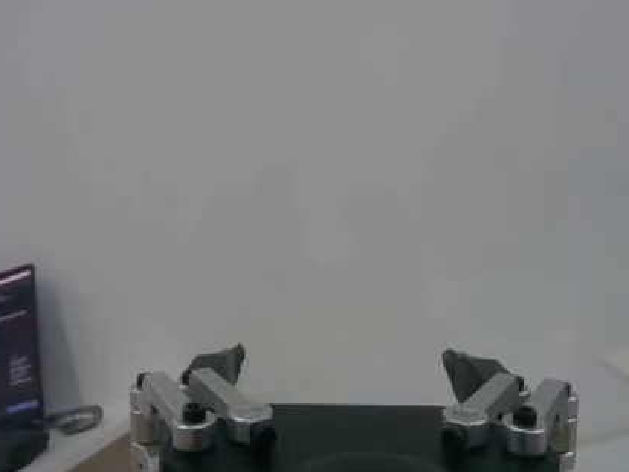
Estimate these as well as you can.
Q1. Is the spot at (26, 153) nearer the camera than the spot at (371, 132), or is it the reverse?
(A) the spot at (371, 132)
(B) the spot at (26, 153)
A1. A

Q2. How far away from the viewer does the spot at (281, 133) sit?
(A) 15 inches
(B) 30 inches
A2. B

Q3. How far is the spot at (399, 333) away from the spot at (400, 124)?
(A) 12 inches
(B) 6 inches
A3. A

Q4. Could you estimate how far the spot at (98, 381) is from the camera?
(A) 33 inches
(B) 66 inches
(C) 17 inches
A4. A

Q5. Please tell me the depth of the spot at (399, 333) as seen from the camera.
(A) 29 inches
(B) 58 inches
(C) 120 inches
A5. A

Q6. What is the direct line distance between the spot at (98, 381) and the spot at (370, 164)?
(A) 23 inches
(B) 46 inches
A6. A

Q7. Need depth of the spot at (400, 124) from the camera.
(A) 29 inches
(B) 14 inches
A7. A

